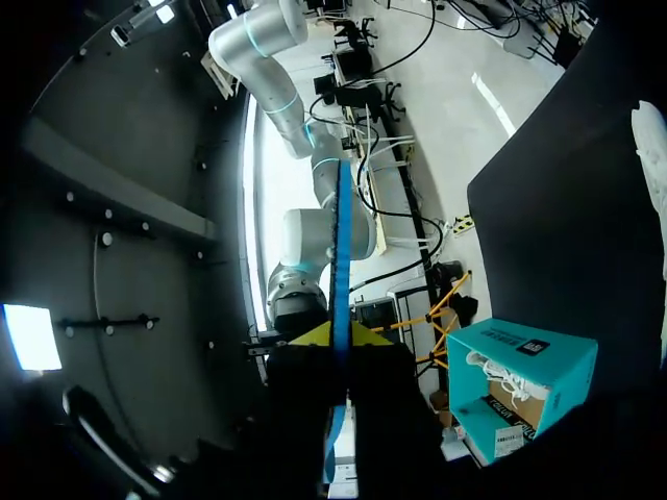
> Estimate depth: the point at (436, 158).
2.19m
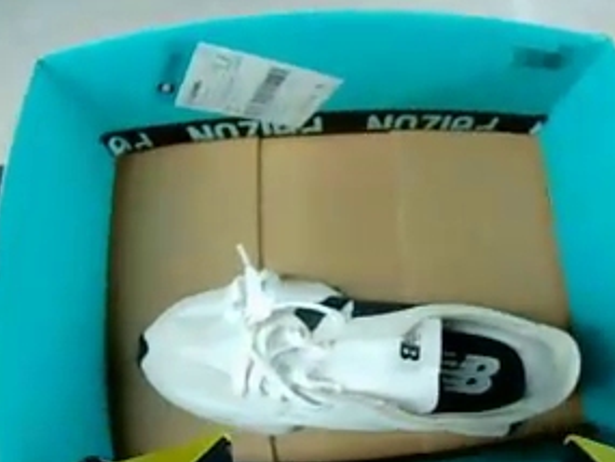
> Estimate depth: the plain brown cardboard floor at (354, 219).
0.37m
